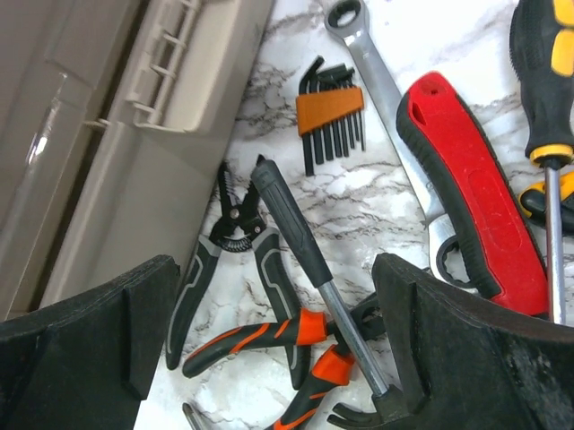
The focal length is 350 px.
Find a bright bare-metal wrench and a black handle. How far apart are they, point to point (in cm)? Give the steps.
Bright bare-metal wrench: pixel (352, 33), depth ≈ 25.4 cm
Black handle: pixel (267, 179), depth ≈ 20.3 cm
Gap in the image plane ≈ 12.6 cm
Depth gap = 25.4 - 20.3 = 5.1 cm
Distance = sqrt(gap in the image plane^2 + depth gap^2) = sqrt(12.6^2 + 5.1^2) = 13.6 cm
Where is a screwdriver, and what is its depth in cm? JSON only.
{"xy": [543, 22], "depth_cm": 17.5}
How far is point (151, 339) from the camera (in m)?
0.120
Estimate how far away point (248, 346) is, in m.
0.212
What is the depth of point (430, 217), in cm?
20.3
